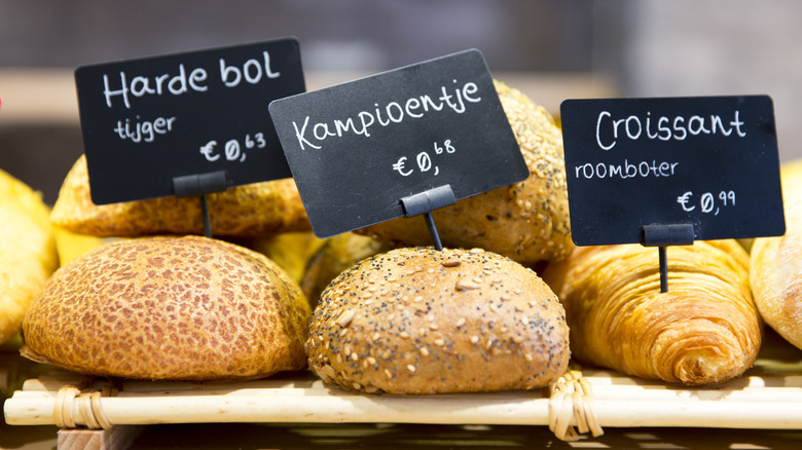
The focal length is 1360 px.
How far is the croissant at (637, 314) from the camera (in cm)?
50.9
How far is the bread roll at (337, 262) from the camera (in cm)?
56.5
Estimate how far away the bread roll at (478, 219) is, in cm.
52.8
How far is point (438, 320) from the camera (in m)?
0.474
